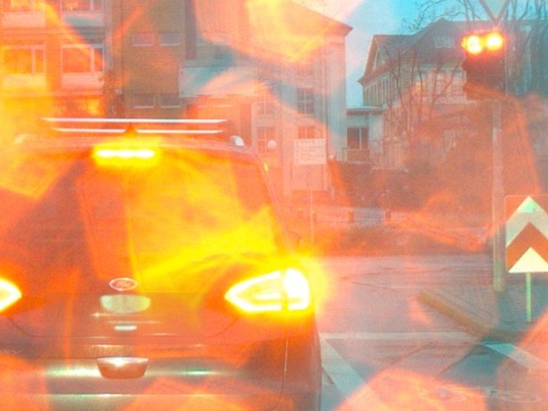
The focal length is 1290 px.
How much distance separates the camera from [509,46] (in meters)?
13.4

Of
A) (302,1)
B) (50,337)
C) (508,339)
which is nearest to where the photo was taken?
(50,337)

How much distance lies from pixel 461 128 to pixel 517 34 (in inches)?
136

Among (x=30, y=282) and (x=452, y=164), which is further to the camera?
(x=452, y=164)

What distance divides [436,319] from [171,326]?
8.30m

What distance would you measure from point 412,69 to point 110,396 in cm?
860

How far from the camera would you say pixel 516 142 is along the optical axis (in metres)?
16.6

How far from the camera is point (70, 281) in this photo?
5448 millimetres

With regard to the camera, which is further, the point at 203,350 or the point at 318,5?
the point at 318,5

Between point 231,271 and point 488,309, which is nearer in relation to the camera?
point 231,271

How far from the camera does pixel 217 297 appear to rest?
18.1 feet

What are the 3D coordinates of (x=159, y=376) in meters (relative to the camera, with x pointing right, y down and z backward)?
(-0.48, 0.69, -5.48)

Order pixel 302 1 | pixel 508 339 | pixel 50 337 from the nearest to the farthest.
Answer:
pixel 50 337
pixel 508 339
pixel 302 1

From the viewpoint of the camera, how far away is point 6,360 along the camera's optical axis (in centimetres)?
547

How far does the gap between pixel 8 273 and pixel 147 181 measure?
700 millimetres

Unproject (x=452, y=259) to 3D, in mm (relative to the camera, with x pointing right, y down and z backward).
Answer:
(1845, 537, -13504)

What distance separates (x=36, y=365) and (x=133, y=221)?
2.34ft

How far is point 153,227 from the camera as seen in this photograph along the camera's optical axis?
5.52 m

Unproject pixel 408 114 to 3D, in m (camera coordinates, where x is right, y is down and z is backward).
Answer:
(1.40, -0.90, -13.50)

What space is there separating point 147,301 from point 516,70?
11.8m

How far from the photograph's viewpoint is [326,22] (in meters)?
16.7

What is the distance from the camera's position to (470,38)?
13421mm

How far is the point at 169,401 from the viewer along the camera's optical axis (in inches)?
215
